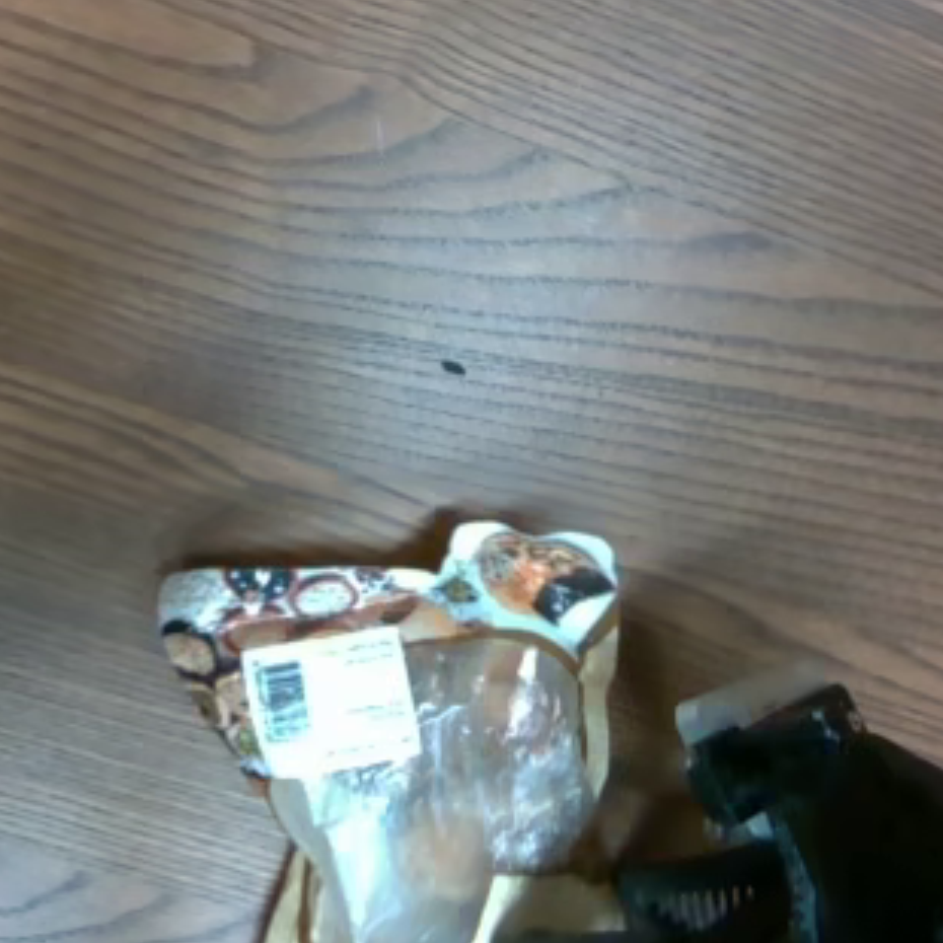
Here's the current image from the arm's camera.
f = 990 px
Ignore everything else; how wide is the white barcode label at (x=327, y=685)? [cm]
Approx. 4.9 centimetres

